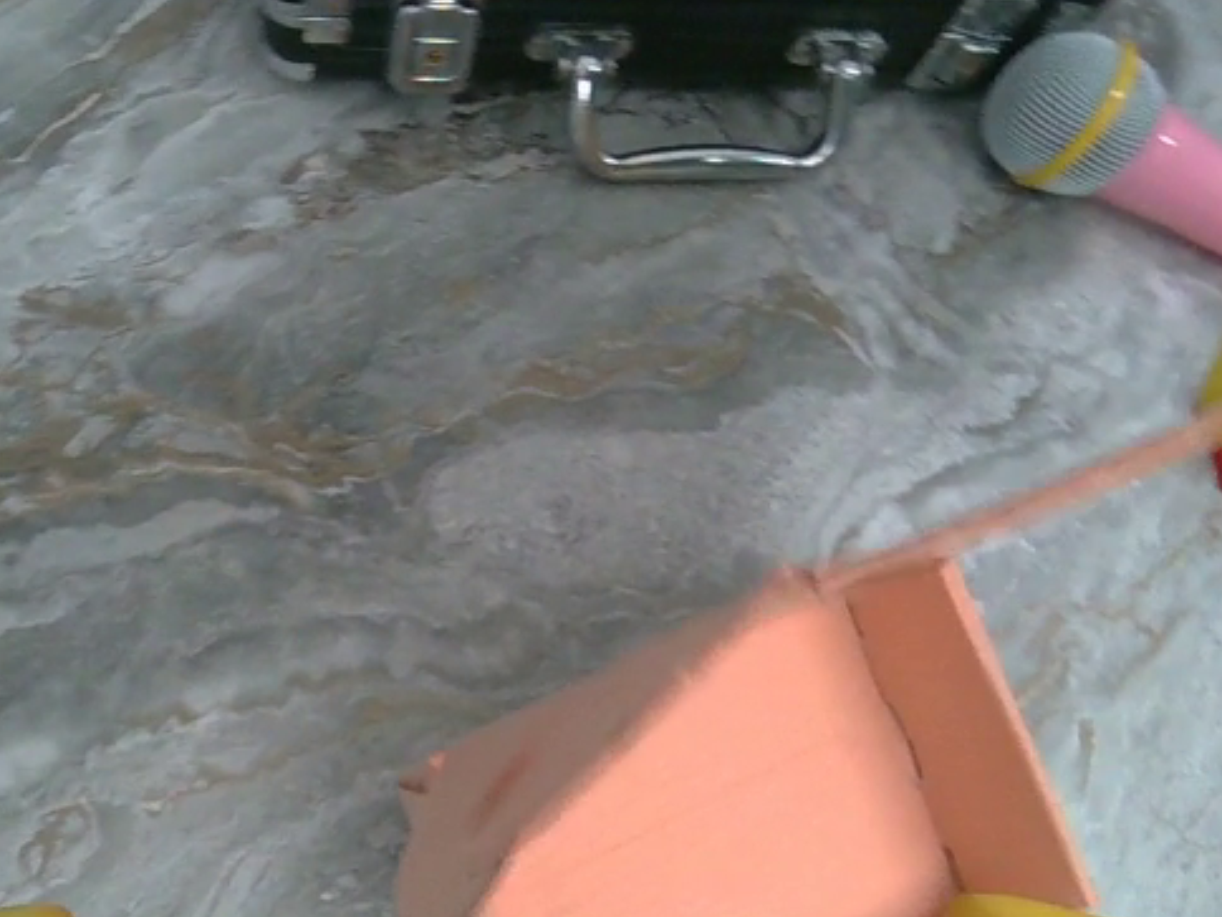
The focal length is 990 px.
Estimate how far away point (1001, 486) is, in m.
0.34
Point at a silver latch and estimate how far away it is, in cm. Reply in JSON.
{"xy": [448, 34], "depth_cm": 30.5}
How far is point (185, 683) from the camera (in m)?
0.27
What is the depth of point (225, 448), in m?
0.29
